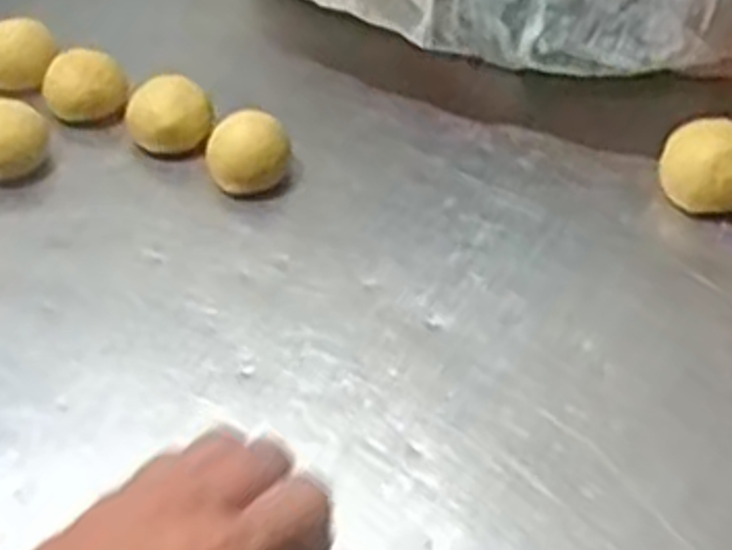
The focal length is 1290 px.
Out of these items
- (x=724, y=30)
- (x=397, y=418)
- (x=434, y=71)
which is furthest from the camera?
(x=434, y=71)

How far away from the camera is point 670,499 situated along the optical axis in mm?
520

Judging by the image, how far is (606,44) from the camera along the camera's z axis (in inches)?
24.86

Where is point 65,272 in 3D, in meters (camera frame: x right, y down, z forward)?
(-0.143, -0.001, 0.605)

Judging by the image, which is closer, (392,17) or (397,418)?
(397,418)

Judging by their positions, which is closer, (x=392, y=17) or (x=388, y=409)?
(x=388, y=409)

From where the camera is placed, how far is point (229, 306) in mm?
591

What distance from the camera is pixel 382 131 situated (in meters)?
0.696

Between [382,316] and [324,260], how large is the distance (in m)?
0.048

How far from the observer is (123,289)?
0.597 metres

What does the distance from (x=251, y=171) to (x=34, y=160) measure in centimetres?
11.4

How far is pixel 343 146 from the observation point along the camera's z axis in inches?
26.85

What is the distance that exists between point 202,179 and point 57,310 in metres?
0.119

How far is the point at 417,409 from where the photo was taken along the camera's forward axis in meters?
0.549

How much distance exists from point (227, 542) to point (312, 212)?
246 millimetres

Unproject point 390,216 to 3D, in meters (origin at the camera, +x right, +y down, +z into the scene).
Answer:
(0.012, -0.029, 0.643)

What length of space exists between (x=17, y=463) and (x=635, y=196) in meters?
0.329

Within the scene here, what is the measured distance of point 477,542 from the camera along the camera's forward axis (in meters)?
0.504

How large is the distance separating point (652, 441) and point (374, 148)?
0.744 ft

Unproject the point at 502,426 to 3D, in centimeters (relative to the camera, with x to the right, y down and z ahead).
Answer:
(5.7, 6.3, 54.5)

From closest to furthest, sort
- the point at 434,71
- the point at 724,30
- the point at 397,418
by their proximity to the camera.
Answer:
the point at 397,418, the point at 724,30, the point at 434,71

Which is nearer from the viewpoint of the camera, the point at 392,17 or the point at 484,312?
the point at 484,312

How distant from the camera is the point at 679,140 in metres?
0.653
